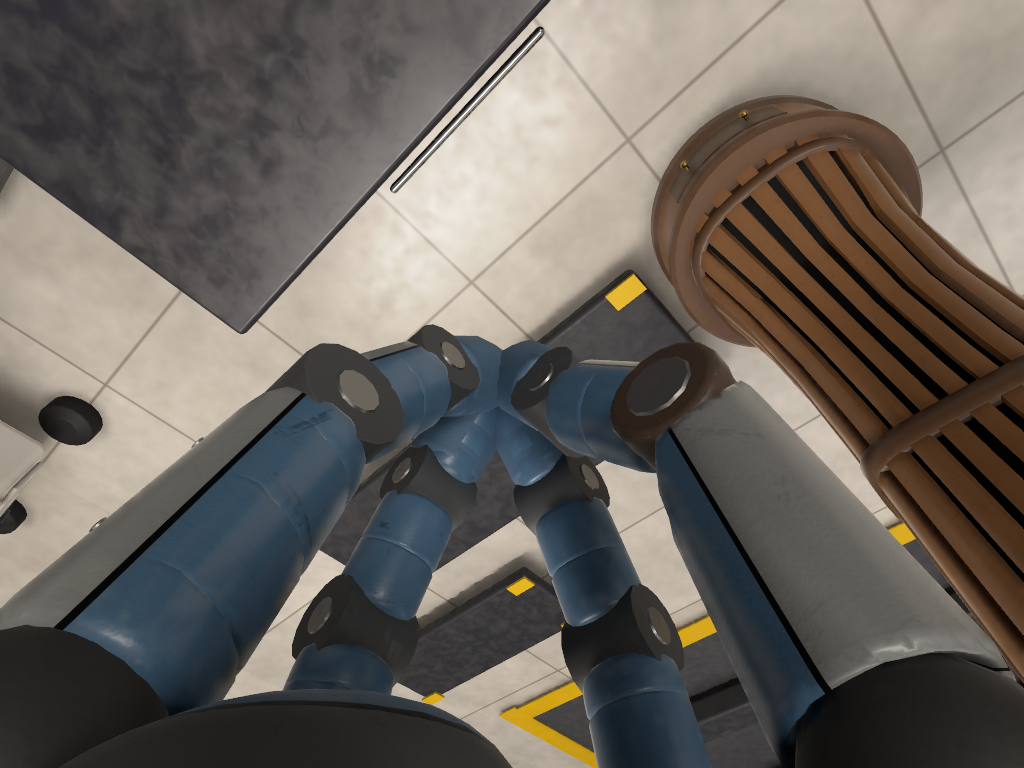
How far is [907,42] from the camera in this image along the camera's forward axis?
1417 mm

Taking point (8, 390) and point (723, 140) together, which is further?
point (8, 390)

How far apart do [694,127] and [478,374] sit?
5.307 feet

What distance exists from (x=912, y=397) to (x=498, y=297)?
114.6 cm

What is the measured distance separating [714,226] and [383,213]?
35.77 inches

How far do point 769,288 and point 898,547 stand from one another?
133.9 centimetres

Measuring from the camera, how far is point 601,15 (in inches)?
54.80

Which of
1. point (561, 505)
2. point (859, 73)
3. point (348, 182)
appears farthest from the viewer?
point (859, 73)

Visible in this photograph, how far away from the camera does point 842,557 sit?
0.197 ft

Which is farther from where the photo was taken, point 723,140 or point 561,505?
point 723,140

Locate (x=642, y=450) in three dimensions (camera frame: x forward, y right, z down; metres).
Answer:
(0.098, 0.022, 0.011)

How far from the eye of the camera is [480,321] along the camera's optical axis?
185.1 centimetres

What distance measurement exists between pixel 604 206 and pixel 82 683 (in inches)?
67.32

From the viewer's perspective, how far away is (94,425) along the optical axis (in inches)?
80.41

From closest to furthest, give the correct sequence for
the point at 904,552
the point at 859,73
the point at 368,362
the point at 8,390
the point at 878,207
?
1. the point at 904,552
2. the point at 368,362
3. the point at 878,207
4. the point at 859,73
5. the point at 8,390

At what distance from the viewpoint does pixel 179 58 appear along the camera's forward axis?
66.1 centimetres

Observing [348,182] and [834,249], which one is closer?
[348,182]

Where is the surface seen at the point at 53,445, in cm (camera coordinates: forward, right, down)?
(215.2, -171.2, 23.0)

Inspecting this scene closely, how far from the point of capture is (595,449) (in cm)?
11.7

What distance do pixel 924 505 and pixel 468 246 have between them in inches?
50.43

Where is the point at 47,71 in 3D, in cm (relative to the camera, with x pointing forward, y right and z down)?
(66.9, -53.9, -36.3)

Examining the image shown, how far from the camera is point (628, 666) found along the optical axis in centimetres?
12.6

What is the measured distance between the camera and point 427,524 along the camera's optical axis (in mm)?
148
